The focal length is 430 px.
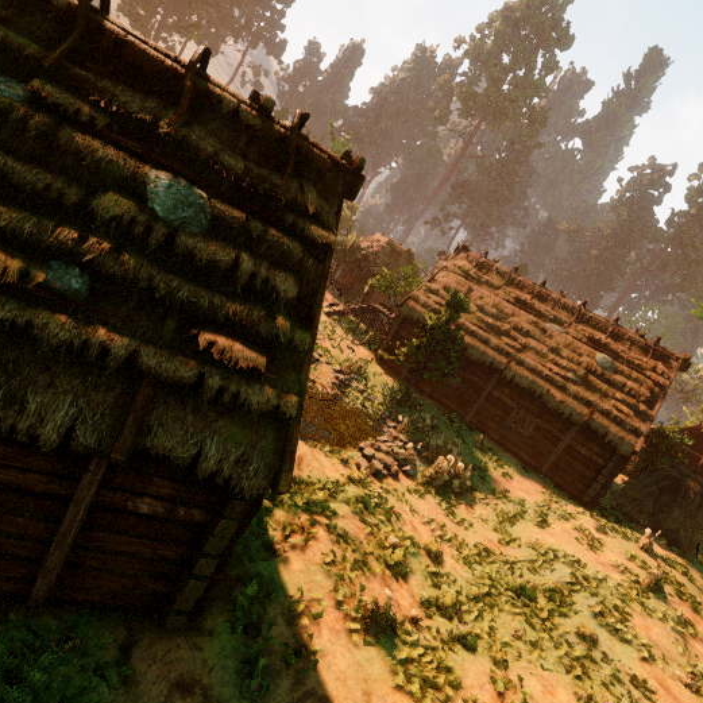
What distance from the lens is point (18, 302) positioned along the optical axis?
15.7ft

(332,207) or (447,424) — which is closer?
(332,207)

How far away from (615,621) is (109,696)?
1106 cm

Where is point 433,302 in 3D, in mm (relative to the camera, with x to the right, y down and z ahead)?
(4391, -2693, 23270)

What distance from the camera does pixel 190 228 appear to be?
6.20 m

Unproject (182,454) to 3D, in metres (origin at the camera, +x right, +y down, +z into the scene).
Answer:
(-2.17, 1.30, 5.56)

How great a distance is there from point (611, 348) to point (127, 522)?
22528 mm

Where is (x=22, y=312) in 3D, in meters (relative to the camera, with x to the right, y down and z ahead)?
(-3.76, -0.46, 4.78)

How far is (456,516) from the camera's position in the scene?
593 inches

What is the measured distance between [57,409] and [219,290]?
2.60m

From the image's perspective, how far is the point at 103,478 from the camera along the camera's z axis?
583cm

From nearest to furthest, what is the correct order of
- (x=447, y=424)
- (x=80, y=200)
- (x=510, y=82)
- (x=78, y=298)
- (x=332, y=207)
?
1. (x=78, y=298)
2. (x=80, y=200)
3. (x=332, y=207)
4. (x=447, y=424)
5. (x=510, y=82)

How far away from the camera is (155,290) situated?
5808mm

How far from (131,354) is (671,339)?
80034mm

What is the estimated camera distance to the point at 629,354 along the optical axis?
21543mm

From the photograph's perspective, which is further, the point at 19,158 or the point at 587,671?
the point at 587,671

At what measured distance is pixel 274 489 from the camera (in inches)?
235

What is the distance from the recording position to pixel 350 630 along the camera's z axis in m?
8.36

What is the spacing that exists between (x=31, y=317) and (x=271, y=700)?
6.40m

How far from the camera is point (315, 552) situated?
31.8ft

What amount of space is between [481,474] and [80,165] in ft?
57.4

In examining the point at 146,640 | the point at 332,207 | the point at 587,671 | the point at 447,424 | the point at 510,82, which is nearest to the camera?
the point at 146,640

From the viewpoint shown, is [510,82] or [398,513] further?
[510,82]
